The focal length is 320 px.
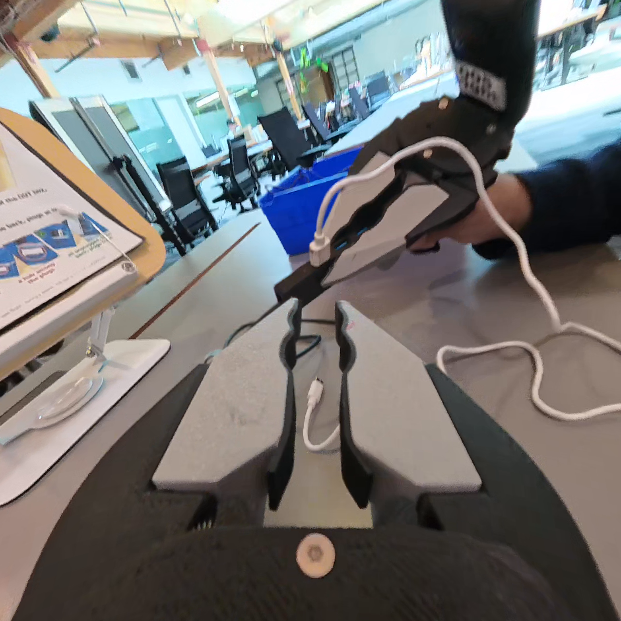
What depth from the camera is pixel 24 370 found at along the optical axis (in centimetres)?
227.6

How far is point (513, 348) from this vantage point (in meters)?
0.232

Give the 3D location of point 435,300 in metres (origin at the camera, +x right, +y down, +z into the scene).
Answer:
(0.123, -0.010, 0.312)

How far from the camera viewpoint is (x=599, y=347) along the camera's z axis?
207 mm

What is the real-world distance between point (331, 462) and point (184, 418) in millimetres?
154

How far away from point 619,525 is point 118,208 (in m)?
0.488

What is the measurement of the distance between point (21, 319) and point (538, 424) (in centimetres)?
39.5

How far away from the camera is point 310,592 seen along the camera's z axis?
0.043m

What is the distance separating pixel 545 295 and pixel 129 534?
263mm

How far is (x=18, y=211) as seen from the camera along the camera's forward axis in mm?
322

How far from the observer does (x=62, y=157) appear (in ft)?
1.238

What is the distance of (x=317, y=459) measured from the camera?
0.209 meters

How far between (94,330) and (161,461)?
0.412 metres

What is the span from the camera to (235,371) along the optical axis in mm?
91

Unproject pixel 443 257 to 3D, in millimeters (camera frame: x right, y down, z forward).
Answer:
(158, -63, 379)

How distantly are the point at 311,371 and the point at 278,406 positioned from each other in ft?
0.692

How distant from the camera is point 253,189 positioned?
4247 millimetres

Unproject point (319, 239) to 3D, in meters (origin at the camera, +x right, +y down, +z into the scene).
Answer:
(0.006, -0.044, 0.202)
